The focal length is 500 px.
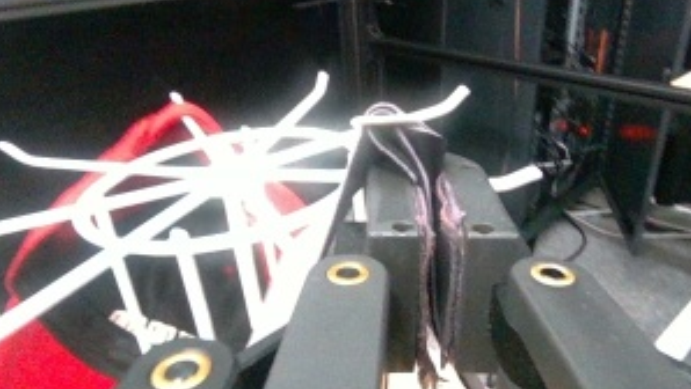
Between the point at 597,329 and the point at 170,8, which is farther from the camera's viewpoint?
the point at 170,8

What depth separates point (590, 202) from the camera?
205.0cm

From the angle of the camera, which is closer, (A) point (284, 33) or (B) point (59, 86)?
(B) point (59, 86)

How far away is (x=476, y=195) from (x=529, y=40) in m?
1.496

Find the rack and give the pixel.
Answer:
(205, 174)

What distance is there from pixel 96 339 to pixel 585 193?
81.17 inches

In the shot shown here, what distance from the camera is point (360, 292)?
6.9 centimetres

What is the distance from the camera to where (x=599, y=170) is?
2008mm

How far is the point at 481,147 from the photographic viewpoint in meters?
1.709

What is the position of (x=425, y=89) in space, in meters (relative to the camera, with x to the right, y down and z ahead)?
(0.280, -0.368, 1.729)

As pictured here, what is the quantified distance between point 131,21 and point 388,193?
3.933ft

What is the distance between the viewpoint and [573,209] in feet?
6.642

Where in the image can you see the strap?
[390, 128]

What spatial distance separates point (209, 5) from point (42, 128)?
0.467 metres

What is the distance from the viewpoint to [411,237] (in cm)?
7.9

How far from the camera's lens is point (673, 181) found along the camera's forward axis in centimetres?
191.2

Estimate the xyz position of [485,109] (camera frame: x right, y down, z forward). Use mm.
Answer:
(467, -281, 1642)

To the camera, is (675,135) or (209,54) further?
(675,135)

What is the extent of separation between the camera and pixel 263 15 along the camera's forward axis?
4.352 ft
